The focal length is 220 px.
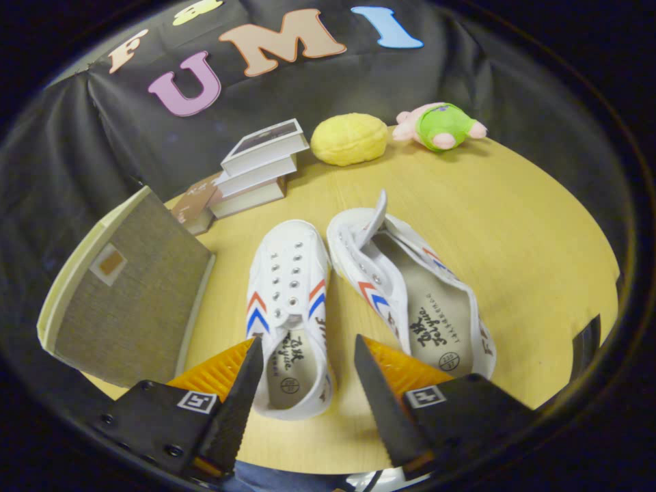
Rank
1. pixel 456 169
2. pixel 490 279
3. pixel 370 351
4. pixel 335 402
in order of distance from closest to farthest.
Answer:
pixel 370 351 < pixel 335 402 < pixel 490 279 < pixel 456 169

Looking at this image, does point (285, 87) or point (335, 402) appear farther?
point (285, 87)

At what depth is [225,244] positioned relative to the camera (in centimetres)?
36.1

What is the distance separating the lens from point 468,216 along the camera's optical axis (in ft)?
0.843

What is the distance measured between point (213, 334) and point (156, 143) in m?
0.967

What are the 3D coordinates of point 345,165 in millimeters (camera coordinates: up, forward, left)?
(196, 445, -39)

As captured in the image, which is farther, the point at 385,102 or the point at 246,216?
the point at 385,102

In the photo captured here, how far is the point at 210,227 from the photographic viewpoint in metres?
0.429

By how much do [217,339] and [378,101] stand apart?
90.7 centimetres

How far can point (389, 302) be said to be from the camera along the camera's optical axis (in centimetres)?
14.7

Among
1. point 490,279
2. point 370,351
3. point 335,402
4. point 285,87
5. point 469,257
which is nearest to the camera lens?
point 370,351

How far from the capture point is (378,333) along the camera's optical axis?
0.184 meters

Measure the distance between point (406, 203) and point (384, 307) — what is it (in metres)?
0.211

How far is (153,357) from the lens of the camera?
6.31 inches

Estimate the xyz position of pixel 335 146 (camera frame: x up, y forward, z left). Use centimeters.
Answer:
(22.2, 39.8, -1.7)

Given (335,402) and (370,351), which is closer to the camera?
(370,351)

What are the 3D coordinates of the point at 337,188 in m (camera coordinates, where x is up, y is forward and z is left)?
(0.119, 0.396, -0.018)

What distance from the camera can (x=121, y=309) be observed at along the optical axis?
14.5cm

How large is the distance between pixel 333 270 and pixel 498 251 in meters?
0.198

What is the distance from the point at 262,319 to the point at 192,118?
3.038 feet

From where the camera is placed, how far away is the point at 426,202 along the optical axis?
301 millimetres

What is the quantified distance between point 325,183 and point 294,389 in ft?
1.287

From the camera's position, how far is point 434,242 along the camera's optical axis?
24.4 cm
